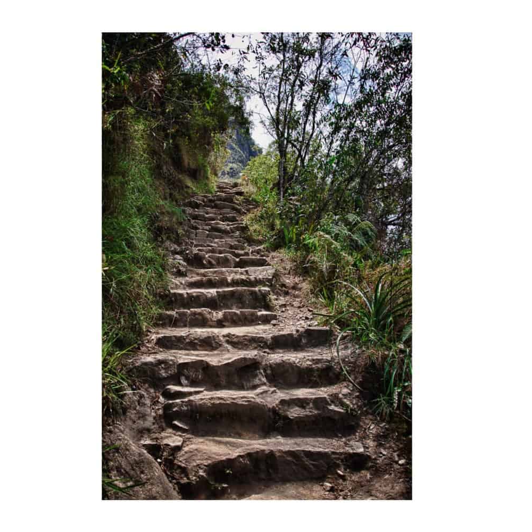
Let me know the length of the spiky green plant @ (x=382, y=335). Report lengths in m. Leave out the unit.
0.91
Find the real distance, not the image one, between the spiky green plant @ (x=382, y=335) and the worn stone stair tread @ (x=239, y=369). Report lengths in m. Leave out the unit.
0.99
How long is the worn stone stair tread @ (x=239, y=369) from one end to the other in m? Leave out the unit.
1.38
